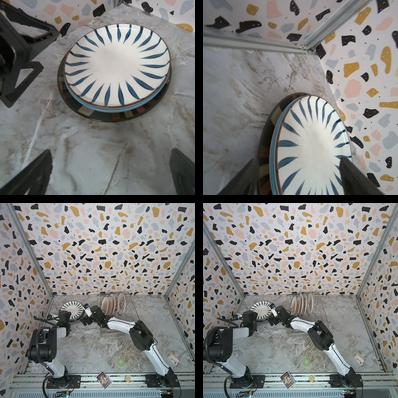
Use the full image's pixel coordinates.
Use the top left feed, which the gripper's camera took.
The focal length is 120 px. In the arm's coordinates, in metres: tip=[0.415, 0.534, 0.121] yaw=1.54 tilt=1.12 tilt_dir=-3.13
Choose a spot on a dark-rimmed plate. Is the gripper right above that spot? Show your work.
Dark-rimmed plate: at (109, 117)
Spot straight below the gripper: (117, 168)
Gap right in the picture: about -0.008 m
Gap up in the picture: about 0.060 m
Picture right, in the arm's axes = (cos(yaw), sin(yaw)) = (cos(1.54), sin(1.54)) = (0.031, 1.000)
Picture up, in the arm's axes = (-sin(yaw), cos(yaw)) = (-1.000, 0.031)
Move = gap right * picture right + gap up * picture up = -0.008 * (0.031, 1.000) + 0.060 * (-1.000, 0.031) = (-0.060, -0.006) m
Goal = tip + move = (0.415, 0.534) + (-0.060, -0.006) = (0.355, 0.528) m
Length of the move = sqrt((-0.060)^2 + (-0.006)^2) = 0.060 m
Lined up (within 0.02 m)? 0.060 >= 0.02, so no
